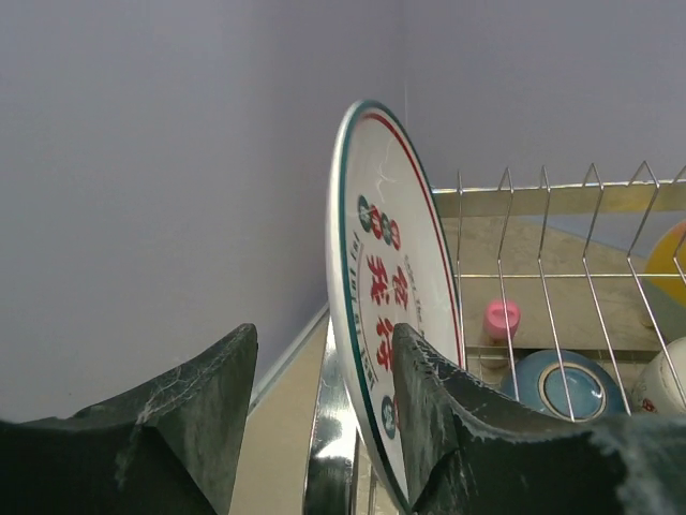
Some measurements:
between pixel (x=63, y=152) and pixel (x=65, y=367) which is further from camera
Pixel (x=65, y=367) is farther.

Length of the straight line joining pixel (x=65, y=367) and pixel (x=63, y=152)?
About 20.8 centimeters, straight-line.

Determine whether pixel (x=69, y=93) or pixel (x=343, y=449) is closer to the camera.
Pixel (x=343, y=449) is closer.

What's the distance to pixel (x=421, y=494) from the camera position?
8.3 centimeters.

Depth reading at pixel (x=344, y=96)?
Depth: 60.8 centimeters.

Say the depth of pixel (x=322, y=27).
Roughly 52.3 centimeters.

